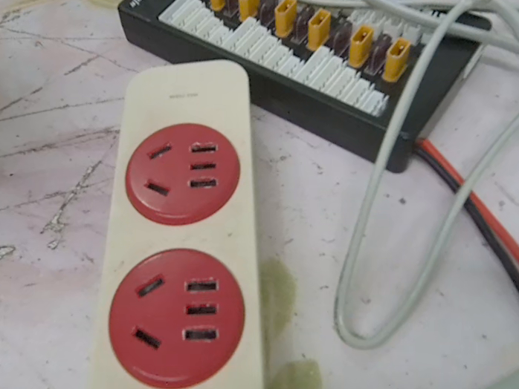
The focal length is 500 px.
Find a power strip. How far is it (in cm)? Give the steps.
Pixel: (179, 379)
Edge pixels: (93, 347), (263, 369)
Span in the image = √((263 − 93)² + (369 − 347)²) = 171 px
True span ≈ 4.6 cm
Depth = focal length × true span ÷ span in the image = 500 × 4.6 ÷ 171 = 13.5 cm
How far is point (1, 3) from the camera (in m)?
0.279
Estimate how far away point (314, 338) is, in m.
0.156
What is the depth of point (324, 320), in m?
0.159
